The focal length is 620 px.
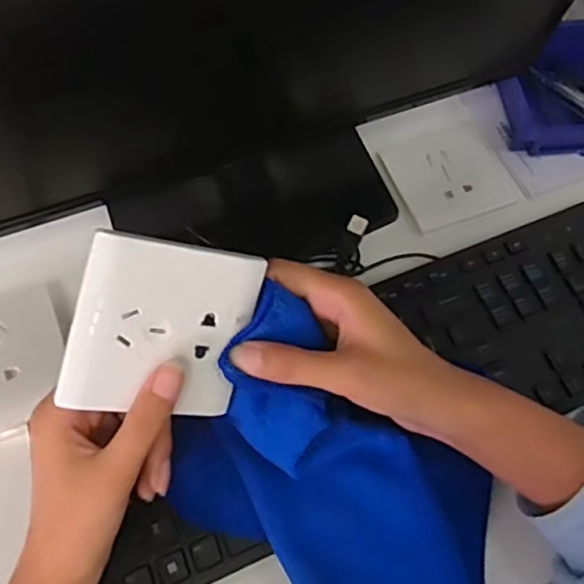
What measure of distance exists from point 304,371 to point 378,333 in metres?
0.04

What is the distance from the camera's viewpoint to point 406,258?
1.491 feet

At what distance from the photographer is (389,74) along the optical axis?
0.54 m

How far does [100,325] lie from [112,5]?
27.6cm

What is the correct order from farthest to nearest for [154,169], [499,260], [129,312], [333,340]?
1. [154,169]
2. [499,260]
3. [333,340]
4. [129,312]

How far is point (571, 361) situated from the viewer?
40.9 cm

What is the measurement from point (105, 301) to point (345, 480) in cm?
17.1

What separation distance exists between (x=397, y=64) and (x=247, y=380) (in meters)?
0.35

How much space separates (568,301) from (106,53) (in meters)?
0.38

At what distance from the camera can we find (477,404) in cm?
32.8

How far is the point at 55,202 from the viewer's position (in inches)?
17.99

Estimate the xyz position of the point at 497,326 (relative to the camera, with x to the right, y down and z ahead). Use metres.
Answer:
(0.139, 0.021, 0.420)

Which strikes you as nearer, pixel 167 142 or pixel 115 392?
pixel 115 392

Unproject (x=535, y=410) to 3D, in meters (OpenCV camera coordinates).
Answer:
(0.130, 0.061, 0.336)

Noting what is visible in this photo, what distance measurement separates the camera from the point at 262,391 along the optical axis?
1.099 ft

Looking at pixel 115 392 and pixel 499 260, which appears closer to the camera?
pixel 115 392

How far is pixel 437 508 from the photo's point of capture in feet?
1.20

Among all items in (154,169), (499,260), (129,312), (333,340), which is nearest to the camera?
(129,312)

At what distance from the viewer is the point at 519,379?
0.41 metres

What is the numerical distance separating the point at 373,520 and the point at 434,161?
27.8 cm

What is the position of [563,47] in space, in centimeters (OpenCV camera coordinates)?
(24.0, -21.5, 51.8)

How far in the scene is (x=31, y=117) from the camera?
0.45m

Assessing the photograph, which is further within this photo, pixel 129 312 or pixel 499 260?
pixel 499 260
